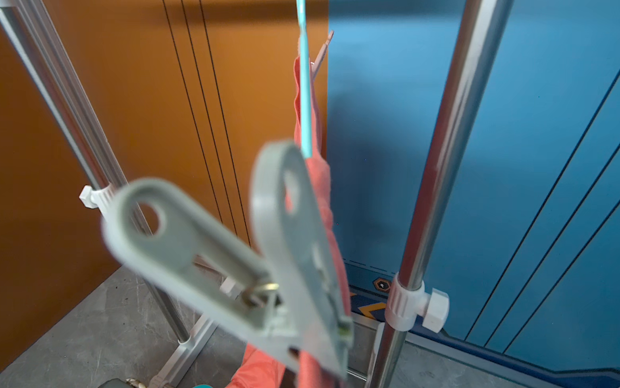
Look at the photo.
What's the distance to point (5, 316) from the camera position?
A) 0.590m B) 0.289m
A
What's the distance to point (578, 191) from the camera position?
A) 0.363m B) 0.207m
A
What's the distance to point (589, 166) from the camera position?
A) 1.255m B) 0.816m C) 0.345m D) 0.530m
C
